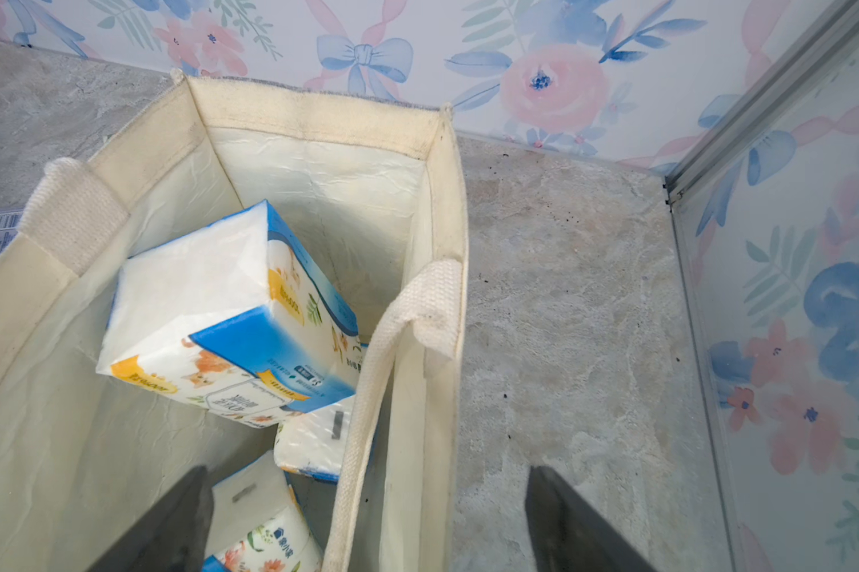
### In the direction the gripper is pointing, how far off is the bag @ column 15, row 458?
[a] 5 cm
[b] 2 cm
a

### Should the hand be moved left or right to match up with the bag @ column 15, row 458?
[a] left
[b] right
a

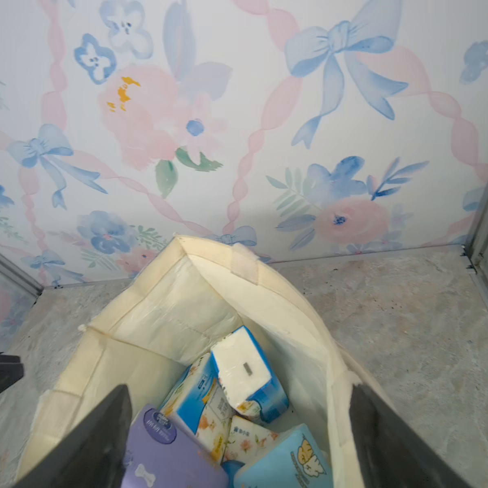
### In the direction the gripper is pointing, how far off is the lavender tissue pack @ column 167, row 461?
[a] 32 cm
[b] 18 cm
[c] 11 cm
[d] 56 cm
c

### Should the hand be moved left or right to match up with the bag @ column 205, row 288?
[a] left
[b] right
a

